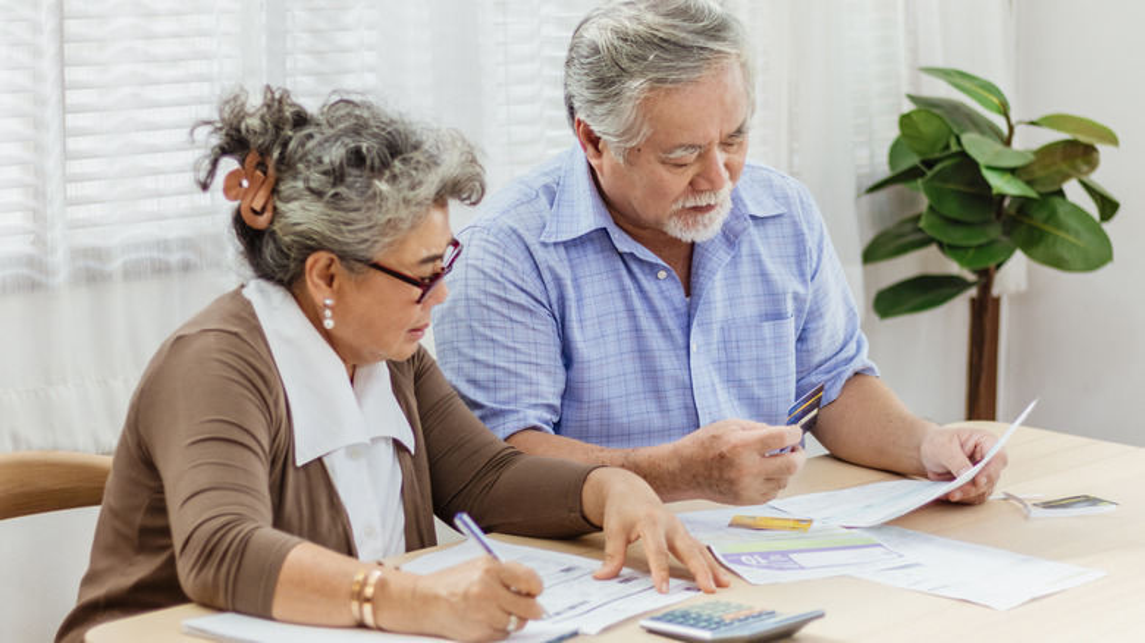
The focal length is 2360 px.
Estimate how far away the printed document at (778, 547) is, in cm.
196.2
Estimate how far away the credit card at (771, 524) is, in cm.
203.0
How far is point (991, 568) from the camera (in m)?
1.92
